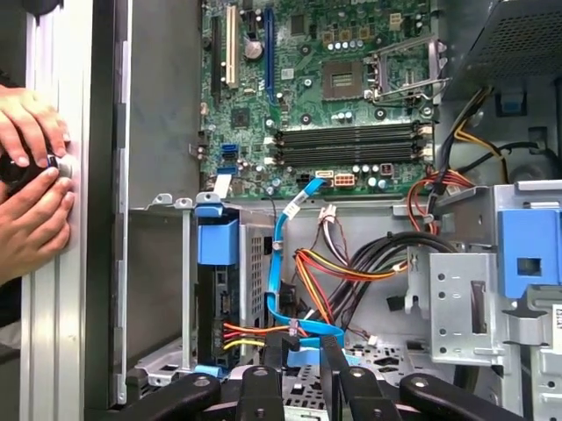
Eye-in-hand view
[INFO] point (82, 252) depth (from camera): 0.447 meters
[INFO] point (272, 247) distance from lens: 0.312 meters
[INFO] point (276, 126) depth estimate: 0.373 meters
